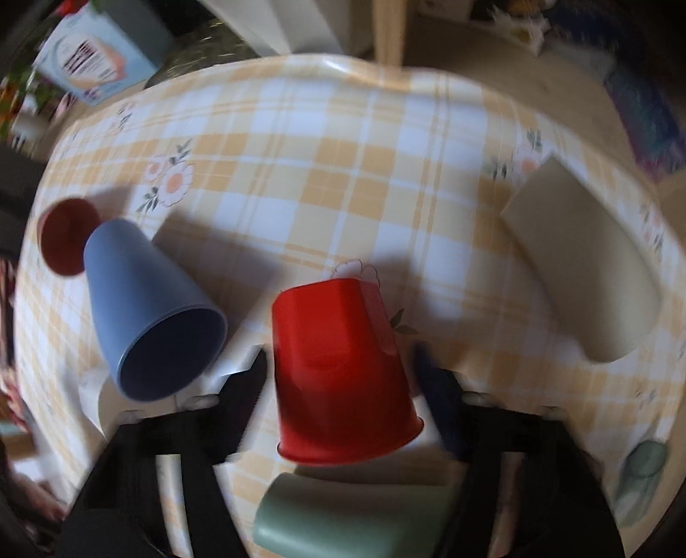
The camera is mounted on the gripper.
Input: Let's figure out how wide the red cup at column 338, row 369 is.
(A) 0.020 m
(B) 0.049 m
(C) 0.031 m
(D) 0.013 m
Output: (B)
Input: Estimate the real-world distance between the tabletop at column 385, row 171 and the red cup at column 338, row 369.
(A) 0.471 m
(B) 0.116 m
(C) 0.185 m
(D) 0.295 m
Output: (B)
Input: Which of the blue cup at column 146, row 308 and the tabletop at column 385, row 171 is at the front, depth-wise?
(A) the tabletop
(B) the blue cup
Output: (B)
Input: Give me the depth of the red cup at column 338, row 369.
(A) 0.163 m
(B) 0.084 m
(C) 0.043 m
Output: (B)
